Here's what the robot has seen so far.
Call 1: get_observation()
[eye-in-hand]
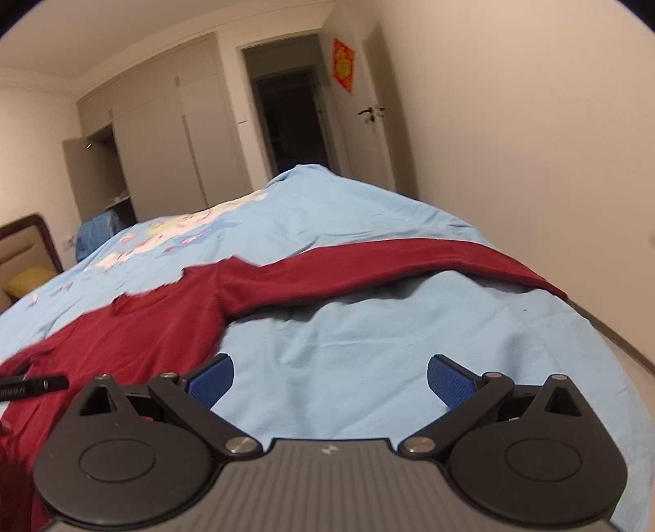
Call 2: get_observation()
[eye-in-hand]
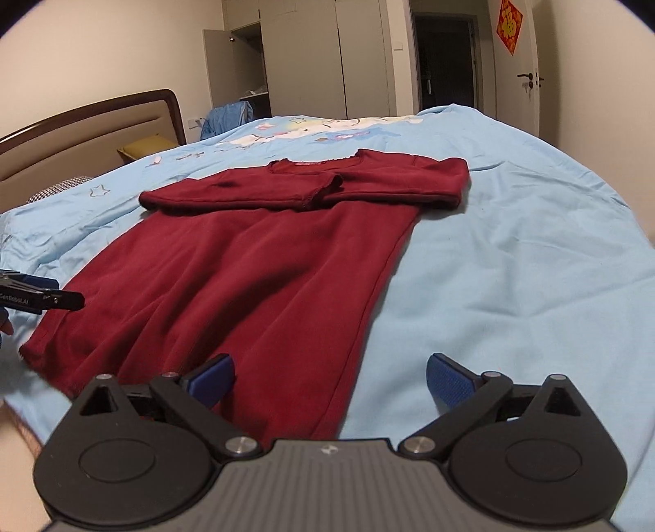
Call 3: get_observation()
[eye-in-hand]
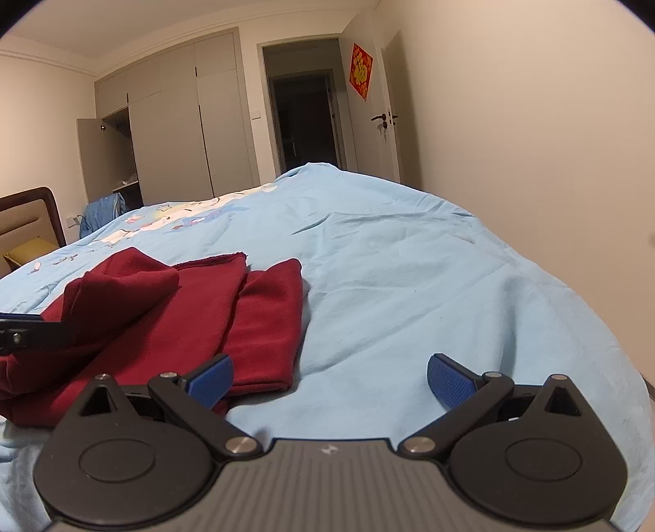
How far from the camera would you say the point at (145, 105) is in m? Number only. 2.318
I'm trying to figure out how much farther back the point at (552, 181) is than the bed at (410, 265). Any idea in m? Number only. 0.789
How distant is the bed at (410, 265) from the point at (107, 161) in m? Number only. 3.678
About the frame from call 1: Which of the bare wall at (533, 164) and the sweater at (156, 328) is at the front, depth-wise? sweater
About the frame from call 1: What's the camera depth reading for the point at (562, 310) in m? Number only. 0.238
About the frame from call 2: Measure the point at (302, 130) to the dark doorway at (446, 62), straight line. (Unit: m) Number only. 3.485
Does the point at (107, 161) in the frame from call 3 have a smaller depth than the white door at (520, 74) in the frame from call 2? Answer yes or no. No.
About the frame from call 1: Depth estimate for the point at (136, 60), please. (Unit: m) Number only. 2.012
